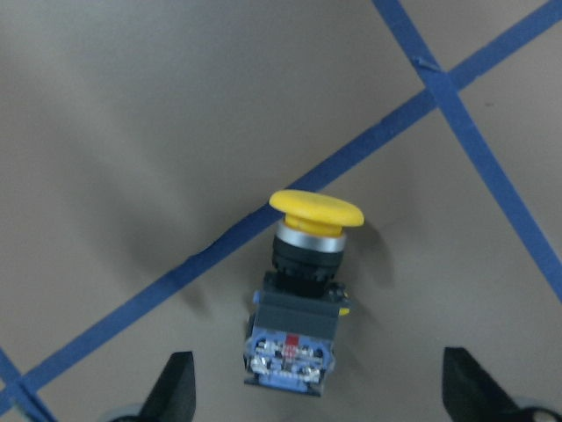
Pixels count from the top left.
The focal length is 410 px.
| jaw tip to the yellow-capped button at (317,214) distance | 2in. |
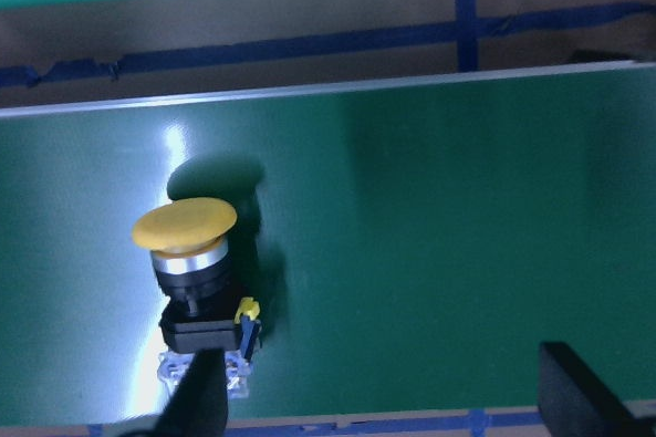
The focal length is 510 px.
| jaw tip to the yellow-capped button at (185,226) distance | 3in. |
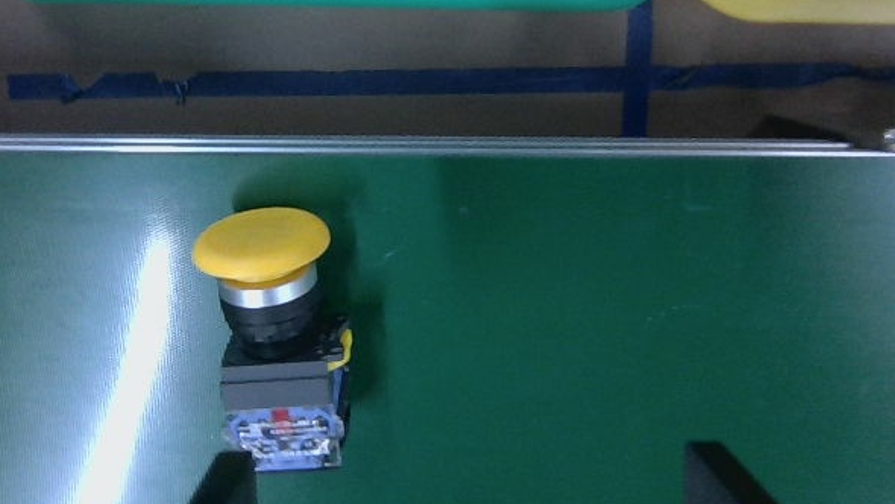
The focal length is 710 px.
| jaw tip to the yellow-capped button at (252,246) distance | 3in. |
